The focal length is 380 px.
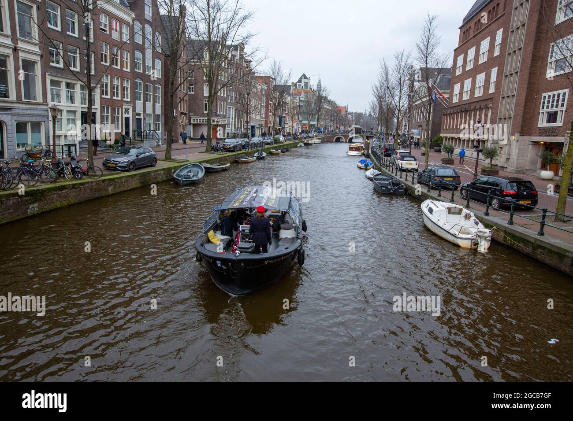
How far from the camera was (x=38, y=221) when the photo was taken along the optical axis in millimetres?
15406

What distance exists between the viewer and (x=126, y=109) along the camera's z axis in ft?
132

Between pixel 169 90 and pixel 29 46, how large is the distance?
9.59 meters

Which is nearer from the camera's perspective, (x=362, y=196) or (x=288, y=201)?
(x=288, y=201)

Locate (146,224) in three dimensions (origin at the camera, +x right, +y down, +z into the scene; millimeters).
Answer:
(-5993, 593, 16047)

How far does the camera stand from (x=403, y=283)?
1131 cm

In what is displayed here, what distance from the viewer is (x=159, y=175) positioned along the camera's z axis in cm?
2617

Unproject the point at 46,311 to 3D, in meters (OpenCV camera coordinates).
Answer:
(-5.55, 2.33, 8.68)

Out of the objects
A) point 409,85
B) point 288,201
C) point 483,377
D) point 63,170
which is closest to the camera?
point 483,377

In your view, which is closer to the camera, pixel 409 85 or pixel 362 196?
pixel 362 196

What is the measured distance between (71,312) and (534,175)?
33958mm

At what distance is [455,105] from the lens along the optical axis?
52.5 metres

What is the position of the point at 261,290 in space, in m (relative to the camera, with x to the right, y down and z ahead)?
(-0.68, 2.17, 10.16)

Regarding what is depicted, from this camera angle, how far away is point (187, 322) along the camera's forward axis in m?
8.59

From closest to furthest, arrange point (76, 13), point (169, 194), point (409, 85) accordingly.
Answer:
point (169, 194) → point (76, 13) → point (409, 85)

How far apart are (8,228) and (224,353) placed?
38.4 feet

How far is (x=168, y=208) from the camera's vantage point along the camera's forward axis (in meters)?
19.1

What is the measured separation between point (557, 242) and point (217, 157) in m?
30.1

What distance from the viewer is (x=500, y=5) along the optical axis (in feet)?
128

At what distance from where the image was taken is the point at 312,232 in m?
16.4

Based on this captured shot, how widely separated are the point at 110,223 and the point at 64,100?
19.8 meters

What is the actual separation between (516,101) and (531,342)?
31.9 meters

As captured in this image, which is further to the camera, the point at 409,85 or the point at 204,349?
the point at 409,85
